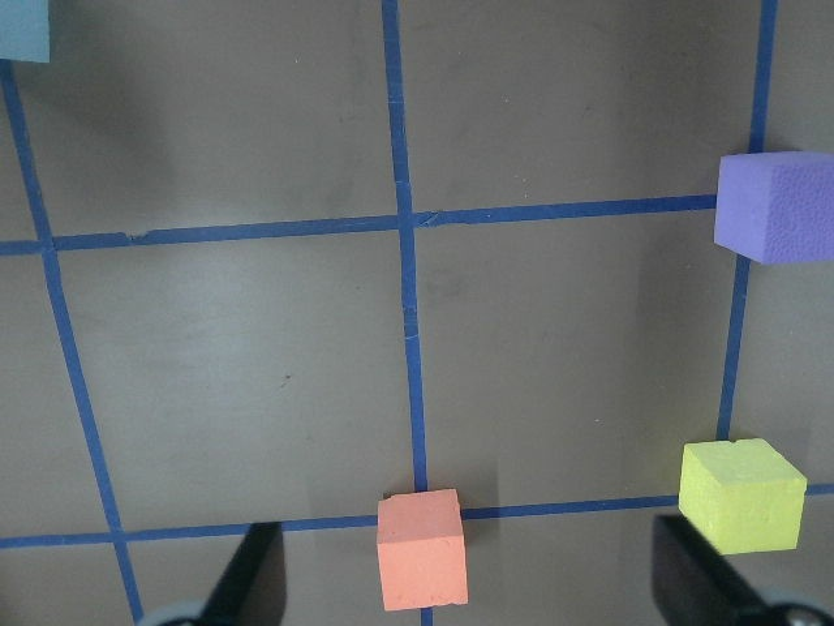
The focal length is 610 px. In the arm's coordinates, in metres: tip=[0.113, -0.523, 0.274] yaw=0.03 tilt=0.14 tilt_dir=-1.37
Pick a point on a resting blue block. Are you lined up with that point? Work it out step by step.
Resting blue block: at (18, 20)
Where the gripper would land: (427, 298)
Offset right in the picture: about -0.230 m
Offset up in the picture: about 0.177 m
Picture right, in the arm's axes = (cos(yaw), sin(yaw)) = (cos(0.03), sin(0.03)) = (1.000, 0.030)
Picture up, in the arm's axes = (-sin(yaw), cos(yaw)) = (-0.030, 1.000)
Move = offset right * picture right + offset up * picture up = -0.230 * (1.000, 0.030) + 0.177 * (-0.030, 1.000) = (-0.235, 0.170) m
New position = tip + move = (0.113, -0.523) + (-0.235, 0.170) = (-0.122, -0.353) m
Distance to move = sqrt((-0.235)^2 + 0.170^2) = 0.290 m
Lined up (within 0.02 m)? 0.290 >= 0.02, so no
